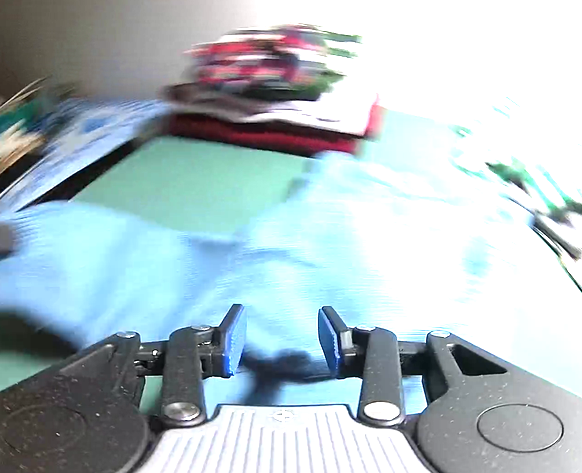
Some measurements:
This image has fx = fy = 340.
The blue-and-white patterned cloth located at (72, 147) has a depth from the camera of 52 cm.
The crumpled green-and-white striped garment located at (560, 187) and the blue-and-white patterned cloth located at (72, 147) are 74 cm apart.
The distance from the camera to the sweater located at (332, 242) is 26 cm.
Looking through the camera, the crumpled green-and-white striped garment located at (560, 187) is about 26 cm away.
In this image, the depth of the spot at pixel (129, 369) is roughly 7 cm.
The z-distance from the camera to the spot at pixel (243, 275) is 24 cm.
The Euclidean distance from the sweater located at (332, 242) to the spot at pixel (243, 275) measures 7 cm.
